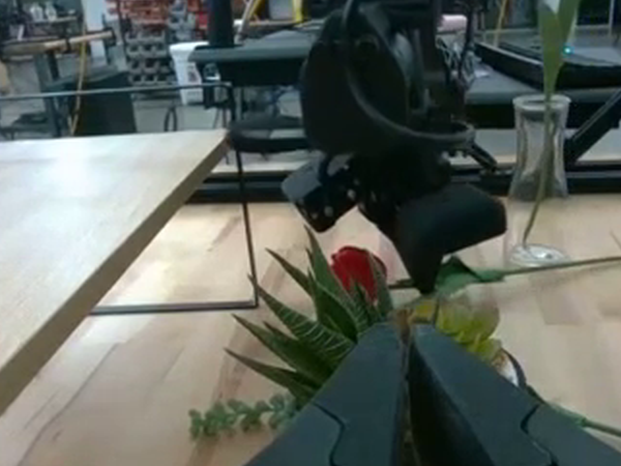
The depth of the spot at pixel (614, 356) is 16.7 inches.
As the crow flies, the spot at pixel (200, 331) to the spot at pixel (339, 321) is 10.1 inches.
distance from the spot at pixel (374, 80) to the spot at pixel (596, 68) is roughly 25.5 inches
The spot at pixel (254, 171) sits 34.0 inches from the camera.
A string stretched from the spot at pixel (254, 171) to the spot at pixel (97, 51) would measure 136.1 inches.
